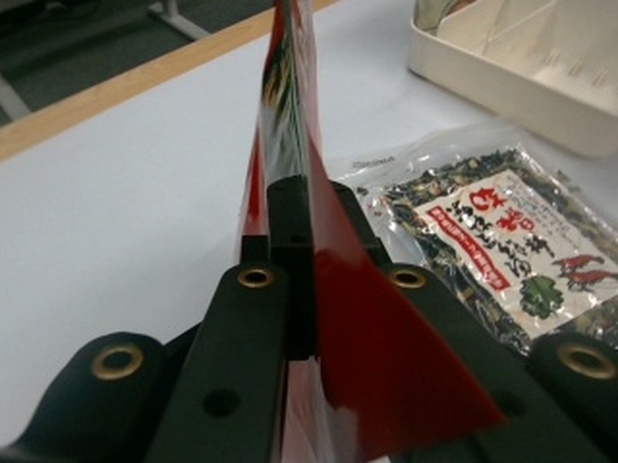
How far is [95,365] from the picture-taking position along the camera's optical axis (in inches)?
2.31

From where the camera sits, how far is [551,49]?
469 mm

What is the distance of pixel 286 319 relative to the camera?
0.070m

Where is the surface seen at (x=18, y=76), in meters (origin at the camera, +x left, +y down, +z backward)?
(1.134, -0.608, -1.544)

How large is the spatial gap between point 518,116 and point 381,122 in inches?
4.90

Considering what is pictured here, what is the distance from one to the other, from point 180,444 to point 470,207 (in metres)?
0.315

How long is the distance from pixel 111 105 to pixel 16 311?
0.768 feet

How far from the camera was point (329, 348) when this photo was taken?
0.076 meters

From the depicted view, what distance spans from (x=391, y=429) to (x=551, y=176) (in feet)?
1.191

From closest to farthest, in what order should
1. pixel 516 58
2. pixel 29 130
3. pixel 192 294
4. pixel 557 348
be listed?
pixel 557 348 → pixel 192 294 → pixel 29 130 → pixel 516 58

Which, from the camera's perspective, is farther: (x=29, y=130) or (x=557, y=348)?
(x=29, y=130)

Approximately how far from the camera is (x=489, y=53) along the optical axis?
411 mm

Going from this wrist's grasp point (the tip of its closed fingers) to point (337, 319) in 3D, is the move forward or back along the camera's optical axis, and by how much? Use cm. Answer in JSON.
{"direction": "back", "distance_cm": 3.3}

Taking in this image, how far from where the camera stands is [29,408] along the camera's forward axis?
23.3cm

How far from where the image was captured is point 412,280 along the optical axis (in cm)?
8.4

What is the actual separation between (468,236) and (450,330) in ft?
0.844

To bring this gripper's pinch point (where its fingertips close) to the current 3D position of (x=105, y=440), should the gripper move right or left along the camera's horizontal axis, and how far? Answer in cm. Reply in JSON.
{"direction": "left", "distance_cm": 2.1}

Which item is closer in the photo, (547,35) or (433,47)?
(433,47)

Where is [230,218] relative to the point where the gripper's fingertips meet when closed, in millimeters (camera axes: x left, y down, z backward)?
(59, -5, -219)

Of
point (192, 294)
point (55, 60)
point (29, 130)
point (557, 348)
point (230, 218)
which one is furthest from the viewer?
point (55, 60)

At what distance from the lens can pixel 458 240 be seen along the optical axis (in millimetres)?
306

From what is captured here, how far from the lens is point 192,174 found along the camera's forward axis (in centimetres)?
35.5

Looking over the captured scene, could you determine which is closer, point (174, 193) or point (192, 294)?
point (192, 294)

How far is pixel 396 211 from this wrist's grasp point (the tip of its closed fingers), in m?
0.230

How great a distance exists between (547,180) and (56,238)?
15.52 inches

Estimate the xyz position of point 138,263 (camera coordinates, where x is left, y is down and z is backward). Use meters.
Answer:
(0.125, 0.023, -0.297)

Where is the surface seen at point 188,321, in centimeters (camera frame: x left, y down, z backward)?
(8.0, 5.9, -27.2)
